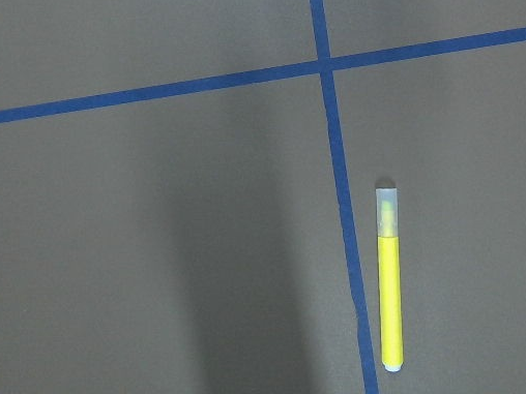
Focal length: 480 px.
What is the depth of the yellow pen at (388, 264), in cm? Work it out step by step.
Physical size ≈ 14.0 cm
Endpoints: (386, 185), (392, 371)
Size in the image = √((392 − 386)² + (371 − 185)²) = 186 px
Distance = focal length × physical size / size in the image = 480 × 14.0 / 186 = 36.1 cm
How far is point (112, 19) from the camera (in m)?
0.38
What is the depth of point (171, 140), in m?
0.38
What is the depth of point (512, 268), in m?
0.36
